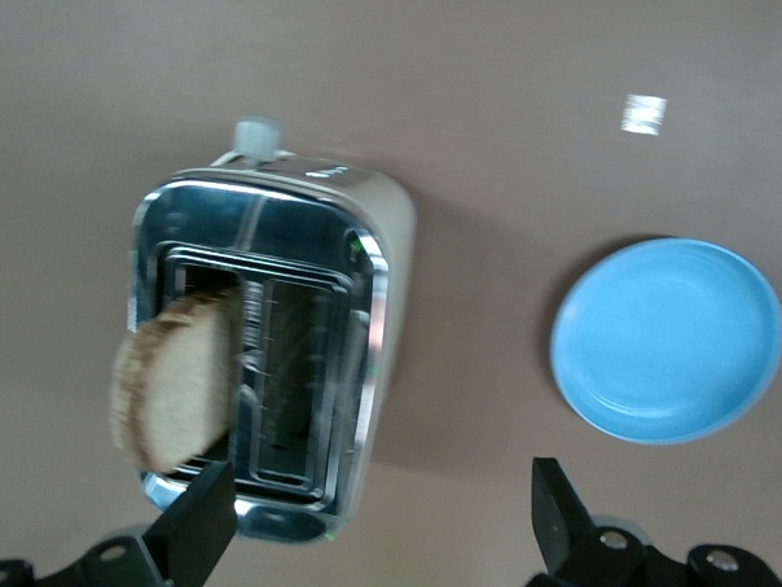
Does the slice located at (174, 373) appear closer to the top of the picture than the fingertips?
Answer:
Yes
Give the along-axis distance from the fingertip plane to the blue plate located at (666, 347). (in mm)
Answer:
About 299 mm
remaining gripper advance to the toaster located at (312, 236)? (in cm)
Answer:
About 11.8 cm
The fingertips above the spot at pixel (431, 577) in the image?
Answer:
Yes
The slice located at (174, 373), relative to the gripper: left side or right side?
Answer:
Left
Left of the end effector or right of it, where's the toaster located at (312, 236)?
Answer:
Left
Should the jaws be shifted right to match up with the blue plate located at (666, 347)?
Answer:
Yes
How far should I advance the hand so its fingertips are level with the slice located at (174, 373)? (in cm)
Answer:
About 10.9 cm
